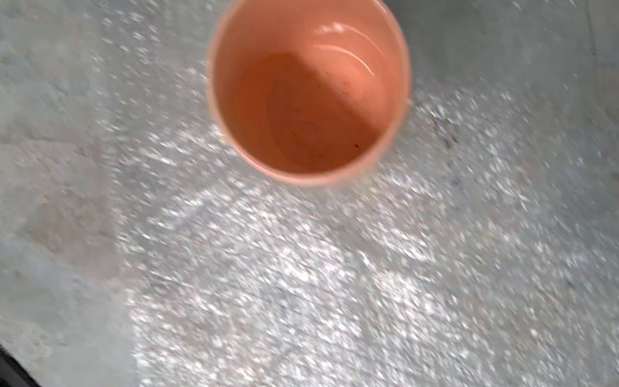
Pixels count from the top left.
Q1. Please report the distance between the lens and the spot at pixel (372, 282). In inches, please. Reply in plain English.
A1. Estimated at 12.5 inches.

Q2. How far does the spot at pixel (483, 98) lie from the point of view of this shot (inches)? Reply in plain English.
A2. 12.3 inches from the camera.

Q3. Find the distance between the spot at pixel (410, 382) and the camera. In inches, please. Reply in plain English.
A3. The spot at pixel (410, 382) sits about 12.4 inches away.

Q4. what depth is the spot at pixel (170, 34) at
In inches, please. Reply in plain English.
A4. Close to 13.0 inches.

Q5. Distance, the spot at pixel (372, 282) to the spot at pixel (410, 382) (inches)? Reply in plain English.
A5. roughly 2.5 inches

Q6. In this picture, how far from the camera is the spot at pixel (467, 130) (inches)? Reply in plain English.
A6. Looks like 12.4 inches.

